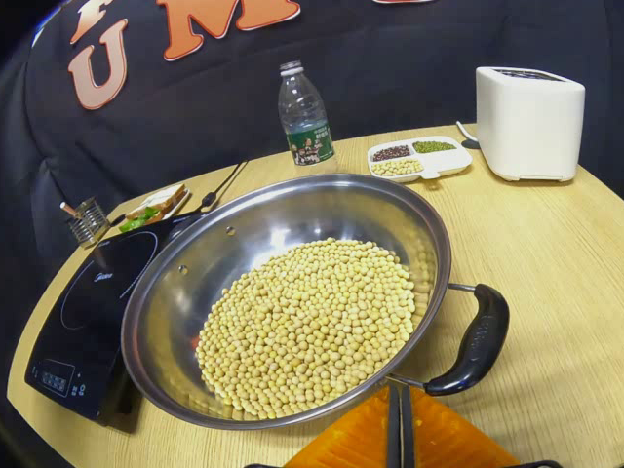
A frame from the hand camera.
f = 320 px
How far does the camera sit from the spot at pixel (324, 78)? No need to be exact. Answer in a sentence.

That's 65 cm.

Is the distance from the camera to the spot at pixel (226, 64) smaller than the distance from the camera to the spot at pixel (292, 316)?

no

Does the spot at pixel (296, 297) fall at a range of less than 40 cm from the camera?

yes

